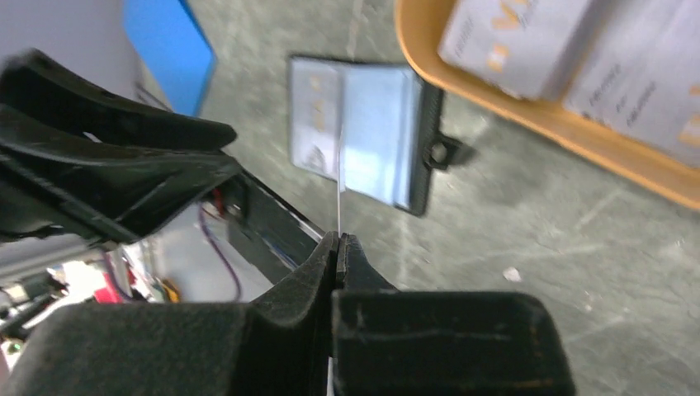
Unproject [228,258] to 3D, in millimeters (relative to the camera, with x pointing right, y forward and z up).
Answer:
(-193, 538, -94)

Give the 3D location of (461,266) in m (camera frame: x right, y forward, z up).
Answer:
(0.074, 0.252, -0.050)

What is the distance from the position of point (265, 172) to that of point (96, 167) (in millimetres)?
217

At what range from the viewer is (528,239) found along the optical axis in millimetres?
213

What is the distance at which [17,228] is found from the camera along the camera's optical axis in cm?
20.8

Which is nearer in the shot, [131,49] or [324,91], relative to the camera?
[324,91]

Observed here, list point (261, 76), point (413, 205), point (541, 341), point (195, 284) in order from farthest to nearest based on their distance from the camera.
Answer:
point (195, 284)
point (261, 76)
point (413, 205)
point (541, 341)

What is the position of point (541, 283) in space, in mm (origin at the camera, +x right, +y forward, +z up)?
(111, 214, -52)

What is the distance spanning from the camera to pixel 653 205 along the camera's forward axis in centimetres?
16.7

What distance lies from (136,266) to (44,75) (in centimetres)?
103.8

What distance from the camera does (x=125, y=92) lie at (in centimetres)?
64.9

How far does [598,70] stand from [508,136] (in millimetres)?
54

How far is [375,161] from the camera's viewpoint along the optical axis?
0.271 meters

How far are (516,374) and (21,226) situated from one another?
10.78 inches

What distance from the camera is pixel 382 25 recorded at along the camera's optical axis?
9.77 inches

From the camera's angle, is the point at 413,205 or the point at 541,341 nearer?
the point at 541,341

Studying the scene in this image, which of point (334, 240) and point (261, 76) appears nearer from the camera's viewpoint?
point (334, 240)

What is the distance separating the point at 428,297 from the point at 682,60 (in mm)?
174

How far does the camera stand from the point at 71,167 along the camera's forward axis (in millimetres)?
190

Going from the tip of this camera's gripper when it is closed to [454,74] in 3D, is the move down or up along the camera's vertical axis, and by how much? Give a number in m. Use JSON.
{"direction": "up", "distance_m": 0.084}

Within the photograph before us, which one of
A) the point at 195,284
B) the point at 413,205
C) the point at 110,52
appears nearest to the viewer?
the point at 413,205

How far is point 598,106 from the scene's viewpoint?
16.5 centimetres

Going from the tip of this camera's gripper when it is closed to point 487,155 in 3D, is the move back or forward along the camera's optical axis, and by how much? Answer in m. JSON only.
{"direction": "forward", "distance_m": 0.069}

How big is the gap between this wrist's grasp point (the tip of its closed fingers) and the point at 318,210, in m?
0.208

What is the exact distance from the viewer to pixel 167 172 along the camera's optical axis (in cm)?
21.6

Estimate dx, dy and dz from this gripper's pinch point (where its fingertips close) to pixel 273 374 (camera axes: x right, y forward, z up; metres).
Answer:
(-0.005, -0.105, -0.004)

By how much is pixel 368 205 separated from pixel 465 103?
11.9 cm
